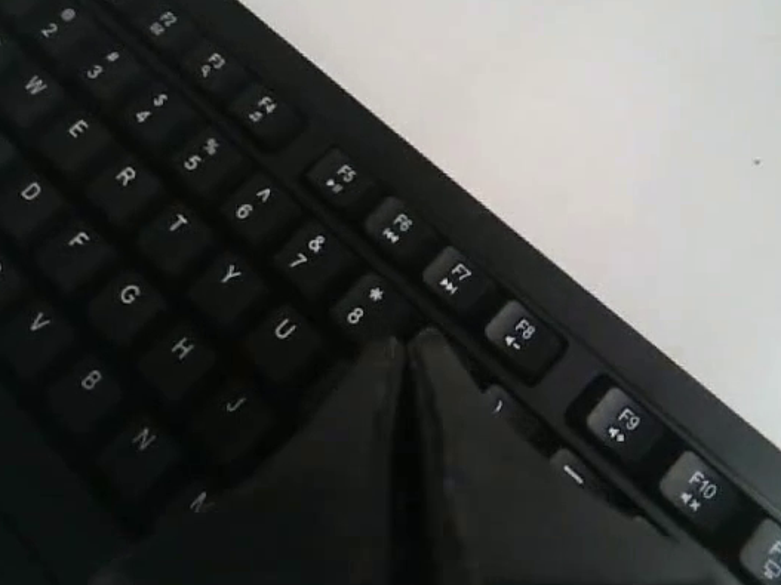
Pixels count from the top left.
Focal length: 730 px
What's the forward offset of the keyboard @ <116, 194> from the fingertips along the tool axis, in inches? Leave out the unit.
2.9

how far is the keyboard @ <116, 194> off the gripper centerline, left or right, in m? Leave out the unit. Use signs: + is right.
-0.070

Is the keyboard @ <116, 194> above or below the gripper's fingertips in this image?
above

